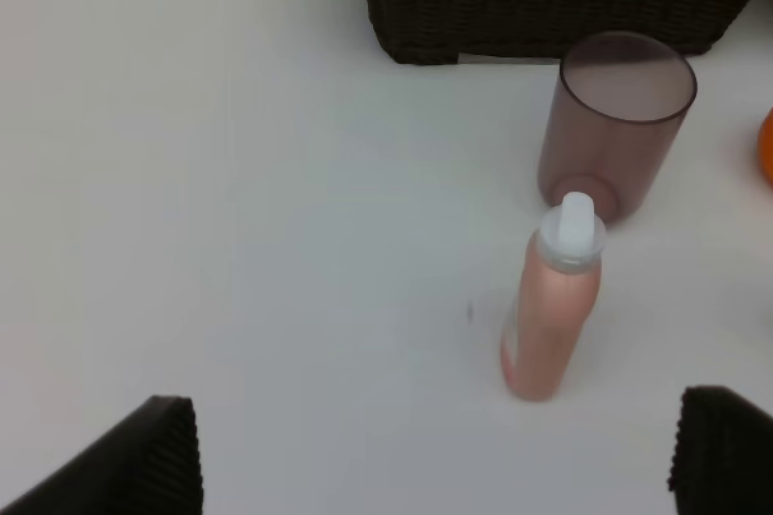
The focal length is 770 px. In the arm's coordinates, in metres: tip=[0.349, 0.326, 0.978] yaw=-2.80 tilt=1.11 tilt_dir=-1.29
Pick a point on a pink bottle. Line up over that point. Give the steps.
Pink bottle: pixel (553, 306)
Going straight down, the gripper lands: below the picture
Gap right in the picture ≈ 0.076 m
Gap up in the picture ≈ 0.132 m
Picture right, in the arm's axes = (cos(yaw), sin(yaw)) = (cos(-2.80), sin(-2.80)) = (-0.942, -0.335)
Picture up, in the arm's axes = (-sin(yaw), cos(yaw)) = (0.335, -0.942)
Move = gap right × picture right + gap up × picture up = 0.076 × (-0.942, -0.335) + 0.132 × (0.335, -0.942) = (-0.027, -0.150) m
Target = tip + move = (0.349, 0.326) + (-0.027, -0.150) = (0.322, 0.176) m
Length of the move = √((-0.027)² + (-0.150)²) = 0.152 m
Lined up before moving (within 0.02 m)? 0.152 ≥ 0.02, so no
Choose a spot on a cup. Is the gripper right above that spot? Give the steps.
Cup: pixel (616, 119)
Going straight down, the gripper lands: below the picture
Gap right in the picture ≈ 0.113 m
Gap up in the picture ≈ 0.228 m
Picture right, in the arm's axes = (cos(yaw), sin(yaw)) = (cos(-2.80), sin(-2.80)) = (-0.942, -0.335)
Picture up, in the arm's axes = (-sin(yaw), cos(yaw)) = (0.335, -0.942)
Move = gap right × picture right + gap up × picture up = 0.113 × (-0.942, -0.335) + 0.228 × (0.335, -0.942) = (-0.030, -0.253) m
Target = tip + move = (0.349, 0.326) + (-0.030, -0.253) = (0.319, 0.073) m
Length of the move = √((-0.030)² + (-0.253)²) = 0.255 m
Lined up (within 0.02 m)? 0.255 ≥ 0.02, so no
